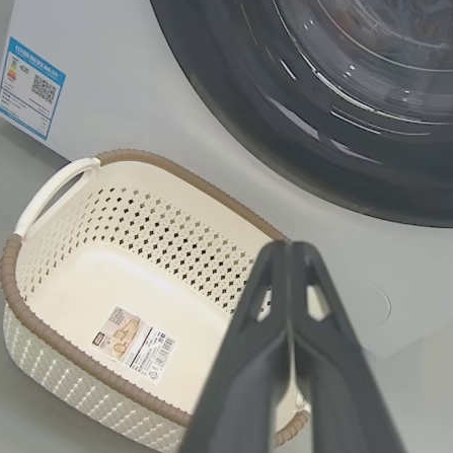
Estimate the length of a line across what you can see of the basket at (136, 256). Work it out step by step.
Actual span ≈ 23.1 cm
Endpoints: (65, 400), (182, 167)
Apparent span = sqrt((182 - 65)^2 + (400 - 167)^2) = 261 px
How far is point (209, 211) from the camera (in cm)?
51.2
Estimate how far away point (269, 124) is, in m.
0.43
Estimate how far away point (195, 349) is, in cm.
51.8
